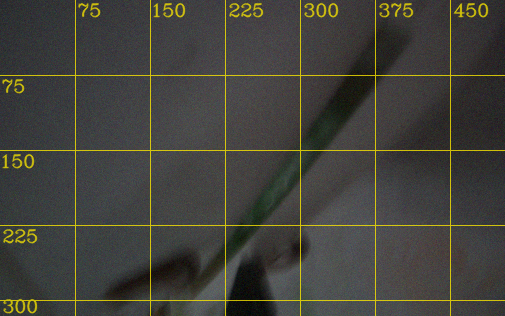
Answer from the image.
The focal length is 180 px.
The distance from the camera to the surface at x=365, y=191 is twelve centimetres.
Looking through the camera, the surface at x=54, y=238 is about four centimetres away.
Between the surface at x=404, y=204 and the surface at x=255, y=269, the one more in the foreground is the surface at x=255, y=269.
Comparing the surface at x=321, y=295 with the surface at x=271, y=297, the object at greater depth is the surface at x=271, y=297.
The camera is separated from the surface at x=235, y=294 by seven centimetres.
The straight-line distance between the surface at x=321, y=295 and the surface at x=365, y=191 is ten centimetres.
